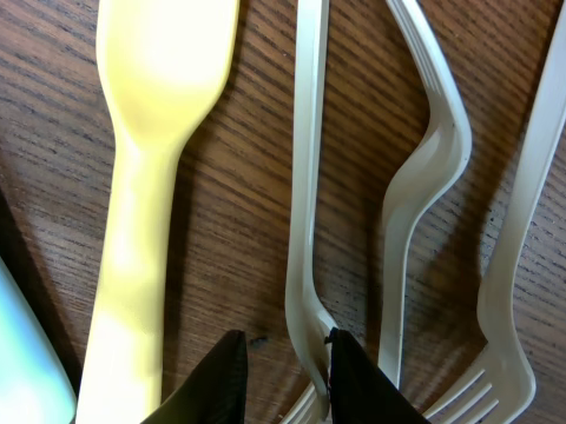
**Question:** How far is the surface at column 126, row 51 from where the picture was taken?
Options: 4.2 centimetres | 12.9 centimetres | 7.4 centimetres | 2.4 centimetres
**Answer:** 7.4 centimetres

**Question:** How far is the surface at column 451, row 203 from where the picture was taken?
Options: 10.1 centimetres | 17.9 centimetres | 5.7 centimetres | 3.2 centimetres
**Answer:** 10.1 centimetres

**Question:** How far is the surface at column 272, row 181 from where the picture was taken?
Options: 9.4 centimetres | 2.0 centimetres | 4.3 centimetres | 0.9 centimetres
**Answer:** 9.4 centimetres

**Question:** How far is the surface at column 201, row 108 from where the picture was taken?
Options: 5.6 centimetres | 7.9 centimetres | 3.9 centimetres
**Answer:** 7.9 centimetres

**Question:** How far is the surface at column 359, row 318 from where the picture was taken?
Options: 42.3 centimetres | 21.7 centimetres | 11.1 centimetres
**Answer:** 11.1 centimetres

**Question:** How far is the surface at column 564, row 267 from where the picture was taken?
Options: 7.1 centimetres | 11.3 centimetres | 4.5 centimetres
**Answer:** 11.3 centimetres

